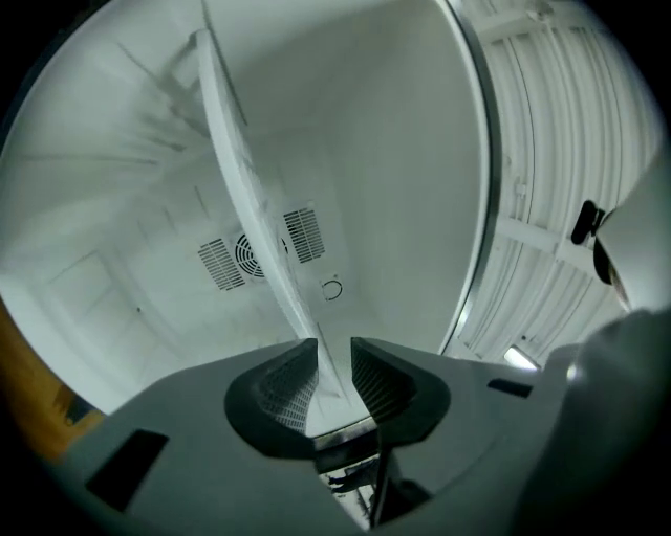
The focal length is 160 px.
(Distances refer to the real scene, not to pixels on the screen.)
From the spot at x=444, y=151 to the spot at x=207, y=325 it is 15.7 inches.
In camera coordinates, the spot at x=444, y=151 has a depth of 2.7 inches.
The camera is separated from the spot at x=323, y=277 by 11.6 inches.
